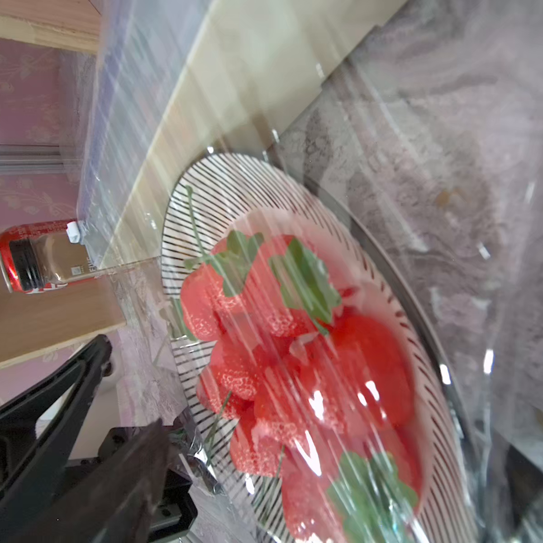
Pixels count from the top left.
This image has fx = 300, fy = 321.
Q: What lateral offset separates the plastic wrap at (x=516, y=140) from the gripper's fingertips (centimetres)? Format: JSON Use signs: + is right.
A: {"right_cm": 5.5}
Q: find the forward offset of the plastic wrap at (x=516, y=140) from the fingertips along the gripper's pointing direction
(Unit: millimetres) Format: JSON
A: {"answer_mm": 27}
